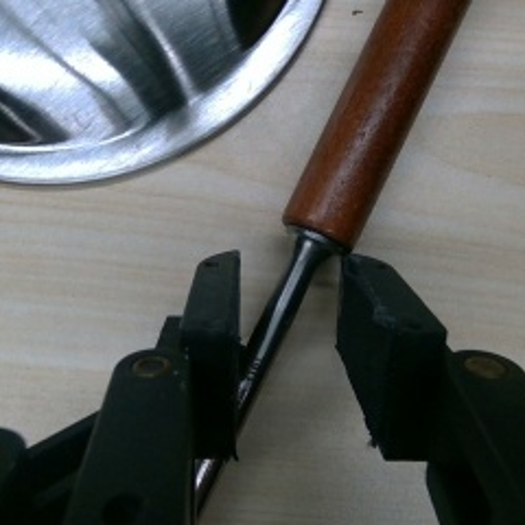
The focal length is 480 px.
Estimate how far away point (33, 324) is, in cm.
12.1
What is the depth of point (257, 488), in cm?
11.9
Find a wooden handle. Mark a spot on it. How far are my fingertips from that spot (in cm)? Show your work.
Where the fingertips would meet: at (285, 298), depth ~ 11.2 cm
Wooden handle: at (353, 156), depth ~ 9.4 cm
Ahead = object depth - fingertip depth = 9.4 - 11.2 = -1.8 cm
Right of the fingertips ~ 1.2 cm
Down from the fingertips ~ -3.0 cm
Total distance = sqrt(ahead**2 + right**2 + down**2) = sqrt((-1.8)**2 + 1.2**2 + (-3.0)**2) = 3.7 cm
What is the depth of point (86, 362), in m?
0.121
